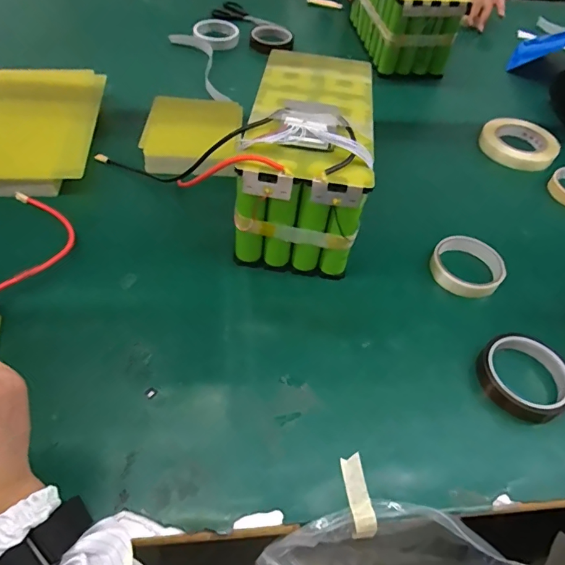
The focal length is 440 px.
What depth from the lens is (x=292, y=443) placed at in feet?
1.34

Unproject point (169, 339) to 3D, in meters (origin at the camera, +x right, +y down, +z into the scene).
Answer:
(-0.120, 0.060, 0.467)

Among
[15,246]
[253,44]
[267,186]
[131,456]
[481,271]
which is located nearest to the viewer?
[131,456]

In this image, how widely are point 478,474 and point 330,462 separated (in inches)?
5.32

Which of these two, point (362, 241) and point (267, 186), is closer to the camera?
point (267, 186)

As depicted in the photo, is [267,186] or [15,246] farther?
[15,246]

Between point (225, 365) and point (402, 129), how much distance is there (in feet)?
1.74

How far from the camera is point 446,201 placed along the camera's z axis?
0.67 metres

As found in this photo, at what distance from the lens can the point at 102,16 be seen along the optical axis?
1168 millimetres

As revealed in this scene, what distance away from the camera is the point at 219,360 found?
457 mm

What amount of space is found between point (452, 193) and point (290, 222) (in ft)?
1.09

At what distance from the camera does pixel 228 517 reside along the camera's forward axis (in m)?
0.37

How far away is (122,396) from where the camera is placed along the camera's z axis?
1.384 ft

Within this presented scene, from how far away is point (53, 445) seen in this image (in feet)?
1.28

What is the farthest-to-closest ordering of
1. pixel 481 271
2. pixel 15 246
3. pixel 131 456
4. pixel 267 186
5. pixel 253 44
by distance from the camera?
pixel 253 44 → pixel 15 246 → pixel 481 271 → pixel 267 186 → pixel 131 456

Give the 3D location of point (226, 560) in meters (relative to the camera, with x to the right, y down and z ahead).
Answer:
(-0.063, 0.312, 0.497)

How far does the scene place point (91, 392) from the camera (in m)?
0.42

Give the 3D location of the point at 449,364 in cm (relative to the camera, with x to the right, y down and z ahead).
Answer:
(18.0, 8.9, 47.9)

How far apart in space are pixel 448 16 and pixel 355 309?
0.62 meters

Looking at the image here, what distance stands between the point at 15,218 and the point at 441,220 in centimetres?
59.3

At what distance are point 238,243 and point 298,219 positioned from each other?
0.09 metres

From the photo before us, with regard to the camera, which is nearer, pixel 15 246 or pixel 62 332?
pixel 62 332

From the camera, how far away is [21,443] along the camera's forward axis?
26.4cm
